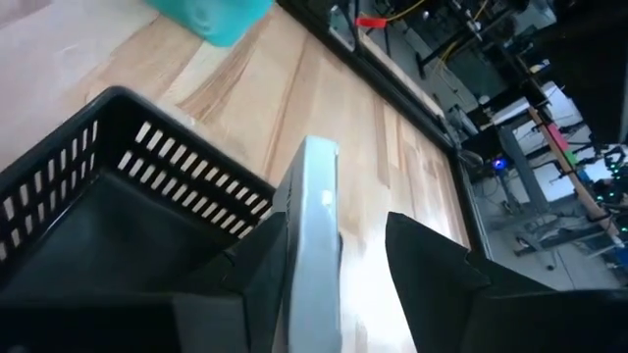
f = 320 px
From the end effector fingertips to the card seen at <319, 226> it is 1.1 cm.
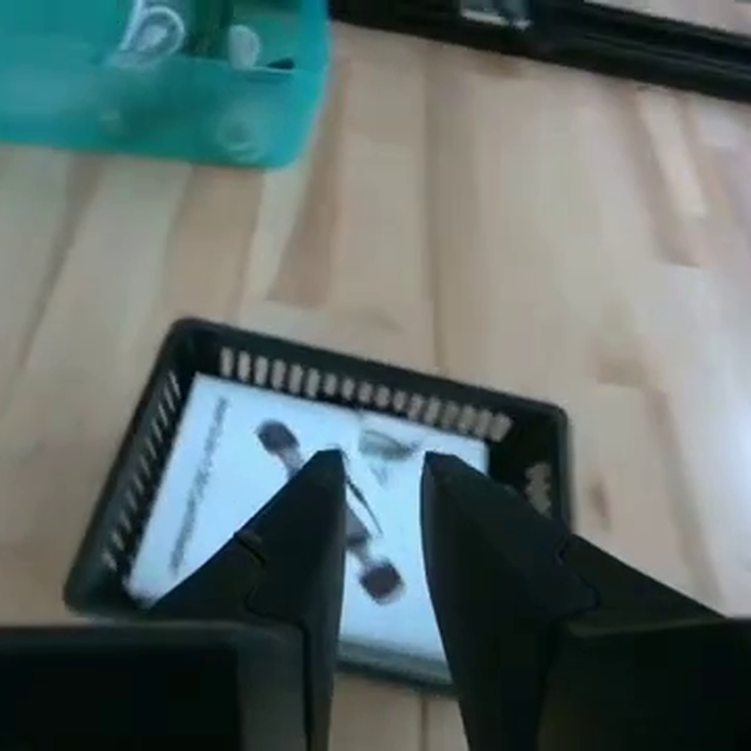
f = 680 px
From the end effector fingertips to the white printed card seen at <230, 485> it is 14.0 cm.
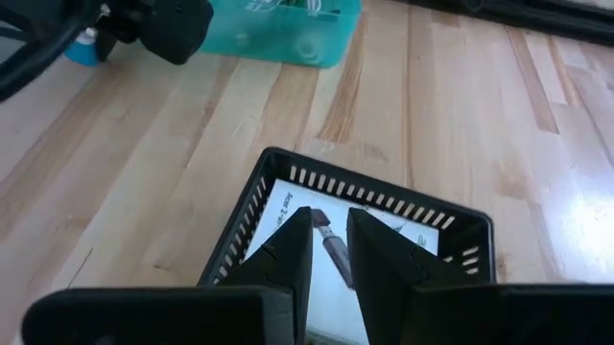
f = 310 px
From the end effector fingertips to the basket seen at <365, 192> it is 10.5 cm.
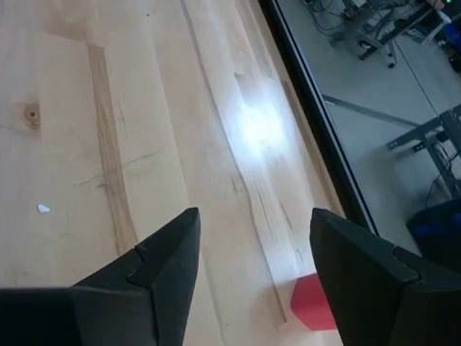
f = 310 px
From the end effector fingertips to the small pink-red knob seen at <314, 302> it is 13.8 cm.
